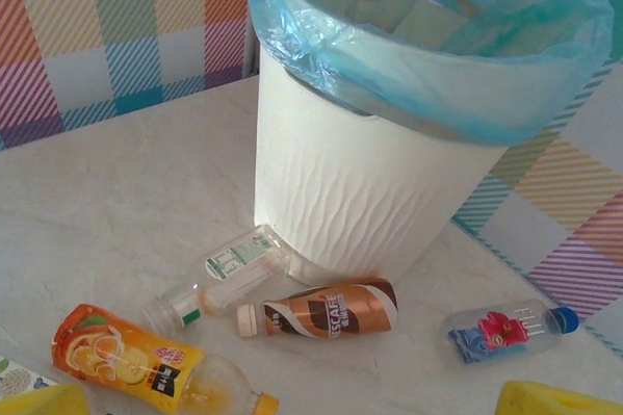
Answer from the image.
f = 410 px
If a strip of tape covers one side edge of the picture far enough to hide the brown-labelled bottle at x=356, y=307 but not the orange juice bottle at x=99, y=347, which edge is it on: left or right?
A. right
B. left
A. right
If you traced a finger across the picture starting from its left side, would it hit the brown-labelled bottle at x=356, y=307 after the orange juice bottle at x=99, y=347?
A. yes
B. no
A. yes
